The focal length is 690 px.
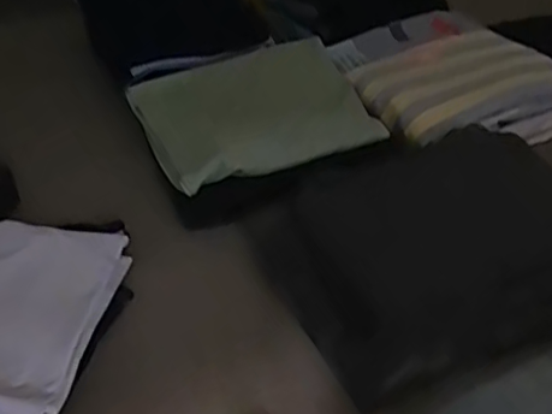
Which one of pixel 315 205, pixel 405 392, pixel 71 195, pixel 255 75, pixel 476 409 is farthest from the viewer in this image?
pixel 71 195

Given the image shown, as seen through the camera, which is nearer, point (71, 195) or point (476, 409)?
point (476, 409)

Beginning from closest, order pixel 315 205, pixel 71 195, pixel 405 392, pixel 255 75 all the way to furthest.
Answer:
pixel 405 392
pixel 315 205
pixel 255 75
pixel 71 195

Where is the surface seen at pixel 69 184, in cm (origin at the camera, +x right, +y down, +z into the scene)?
(-32.3, -3.5, 108.2)

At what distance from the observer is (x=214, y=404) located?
527 mm

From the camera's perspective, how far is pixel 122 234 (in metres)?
0.689

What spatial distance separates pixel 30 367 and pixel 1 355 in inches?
1.05

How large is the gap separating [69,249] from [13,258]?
50mm

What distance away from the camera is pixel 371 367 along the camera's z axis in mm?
545

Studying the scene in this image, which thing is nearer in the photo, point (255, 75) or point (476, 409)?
point (476, 409)

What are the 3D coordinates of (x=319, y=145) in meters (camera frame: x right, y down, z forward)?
(0.048, -0.069, 0.762)

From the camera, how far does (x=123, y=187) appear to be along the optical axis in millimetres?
1100

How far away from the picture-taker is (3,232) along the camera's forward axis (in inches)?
26.91

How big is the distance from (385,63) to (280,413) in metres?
0.537

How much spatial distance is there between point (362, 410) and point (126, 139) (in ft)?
2.047

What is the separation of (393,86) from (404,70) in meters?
0.029

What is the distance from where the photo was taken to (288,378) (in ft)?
1.781

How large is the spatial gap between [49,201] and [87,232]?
1.413 feet

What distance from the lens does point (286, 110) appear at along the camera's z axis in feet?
2.610

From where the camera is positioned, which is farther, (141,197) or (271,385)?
(141,197)

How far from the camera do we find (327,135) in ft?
2.530

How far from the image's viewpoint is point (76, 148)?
1.054 m

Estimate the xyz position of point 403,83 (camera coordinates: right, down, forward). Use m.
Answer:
(0.165, -0.159, 0.882)
